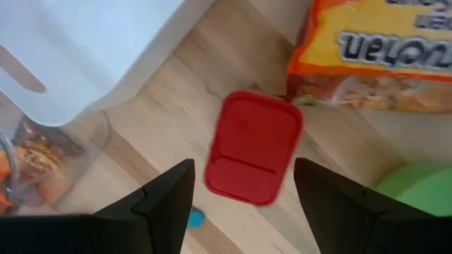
Please estimate the fingertips' distance from the red flip lid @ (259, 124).
A. 0.030 m
B. 0.055 m
Answer: A.
